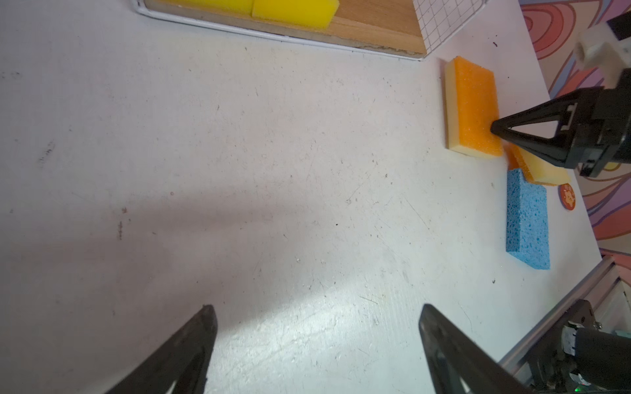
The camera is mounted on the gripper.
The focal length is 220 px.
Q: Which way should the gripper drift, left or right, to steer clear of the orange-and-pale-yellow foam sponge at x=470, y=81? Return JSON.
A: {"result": "left"}
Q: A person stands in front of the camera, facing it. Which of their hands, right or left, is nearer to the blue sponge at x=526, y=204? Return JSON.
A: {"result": "left"}
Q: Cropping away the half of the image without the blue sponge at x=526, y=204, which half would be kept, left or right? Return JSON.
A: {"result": "right"}
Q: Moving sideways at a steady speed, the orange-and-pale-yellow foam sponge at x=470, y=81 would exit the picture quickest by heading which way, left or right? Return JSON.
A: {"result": "right"}
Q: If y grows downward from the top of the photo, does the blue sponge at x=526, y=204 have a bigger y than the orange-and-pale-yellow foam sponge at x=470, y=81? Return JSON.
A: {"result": "yes"}
